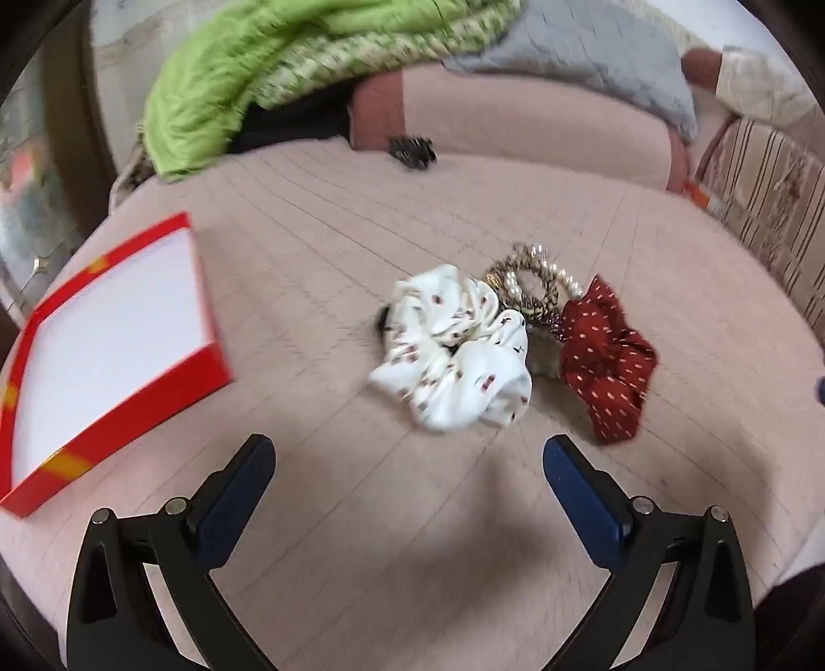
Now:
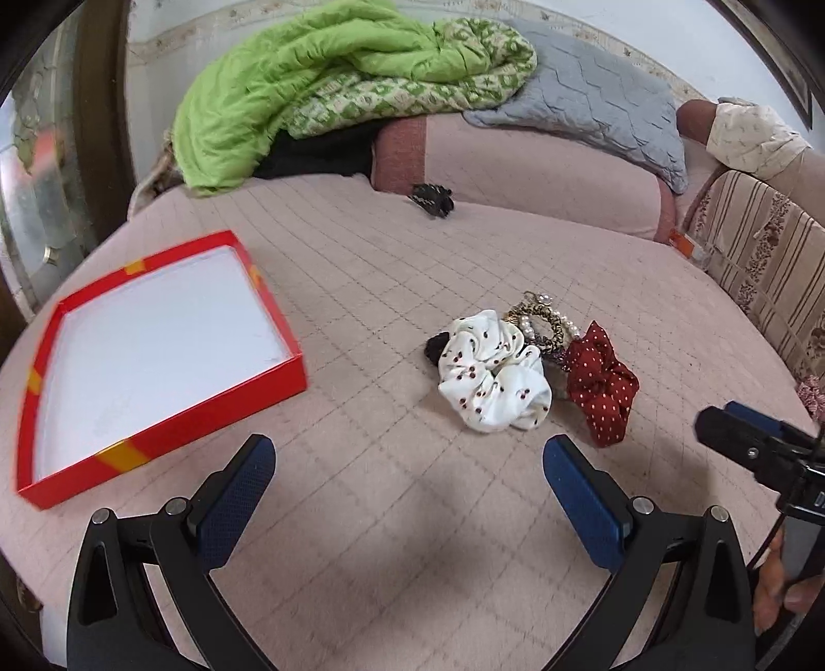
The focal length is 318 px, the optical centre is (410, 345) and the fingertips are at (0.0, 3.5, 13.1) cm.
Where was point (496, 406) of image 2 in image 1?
[450, 399]
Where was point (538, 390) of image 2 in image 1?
[509, 377]
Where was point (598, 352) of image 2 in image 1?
[604, 316]
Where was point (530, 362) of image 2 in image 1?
[507, 333]
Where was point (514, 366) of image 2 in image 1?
[481, 341]
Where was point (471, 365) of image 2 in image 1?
[413, 343]
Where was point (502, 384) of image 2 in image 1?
[460, 368]
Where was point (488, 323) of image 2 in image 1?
[442, 283]
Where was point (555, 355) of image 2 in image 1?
[548, 321]
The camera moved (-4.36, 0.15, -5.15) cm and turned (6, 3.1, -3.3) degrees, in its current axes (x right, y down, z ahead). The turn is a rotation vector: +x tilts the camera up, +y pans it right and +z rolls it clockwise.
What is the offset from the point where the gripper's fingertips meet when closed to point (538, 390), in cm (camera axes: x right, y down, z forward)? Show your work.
Match in image 1: (509, 377)
Lens distortion: too large to triangulate
Depth ≈ 17.6 cm
Right of the camera ≈ 7.6 cm
Down from the camera ≈ 2.7 cm
From the fingertips = (right, down, depth) − fingertips = (7.6, 2.7, 17.6) − (0.0, 3.5, 13.1) = (7.6, -0.8, 4.5) cm
Between the fingers? no
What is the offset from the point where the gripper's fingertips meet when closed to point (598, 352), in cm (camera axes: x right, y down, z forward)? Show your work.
Match in image 1: (604, 316)
Lens distortion: too large to triangulate
Depth ≈ 22.7 cm
Right of the camera ≈ 15.4 cm
Down from the camera ≈ 0.6 cm
From the fingertips = (right, down, depth) − fingertips = (15.4, 0.6, 22.7) − (0.0, 3.5, 13.1) = (15.4, -2.9, 9.6) cm
Between the fingers? no
